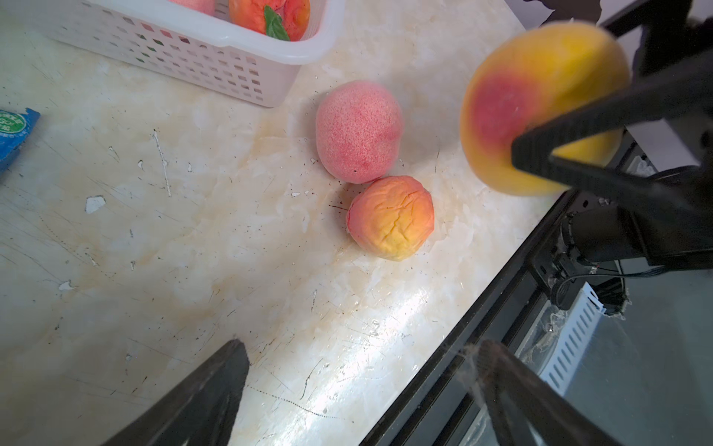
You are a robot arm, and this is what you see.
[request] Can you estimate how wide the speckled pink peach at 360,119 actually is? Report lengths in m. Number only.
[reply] 0.072
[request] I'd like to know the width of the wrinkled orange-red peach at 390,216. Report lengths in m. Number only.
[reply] 0.068
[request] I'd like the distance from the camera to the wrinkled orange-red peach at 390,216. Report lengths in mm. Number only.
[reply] 192
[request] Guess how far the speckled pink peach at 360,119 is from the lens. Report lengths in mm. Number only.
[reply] 190
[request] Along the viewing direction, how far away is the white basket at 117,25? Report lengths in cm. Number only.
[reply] 15.9
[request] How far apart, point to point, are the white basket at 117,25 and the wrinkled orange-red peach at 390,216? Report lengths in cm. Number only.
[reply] 21.5
